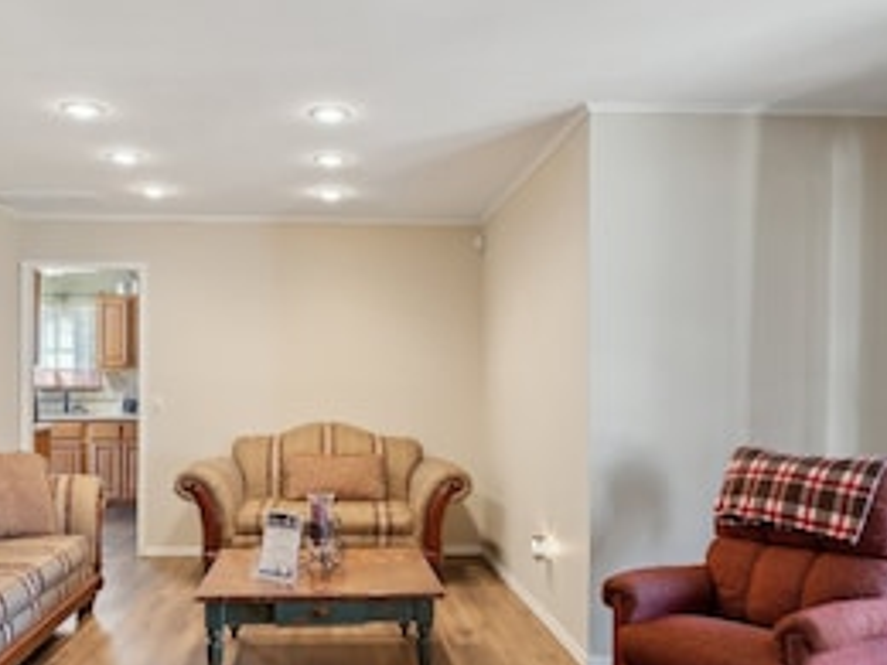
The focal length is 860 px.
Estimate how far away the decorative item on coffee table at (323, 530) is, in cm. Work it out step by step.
Endpoints: (321, 491), (324, 578)
Actual span ~ 40.4 cm
Span in the image = sqrt((324 - 321)**2 + (578 - 491)**2) = 87 px
Depth = focal length * actual span / span in the image = 860 * 40.4 / 87 = 399.4 cm
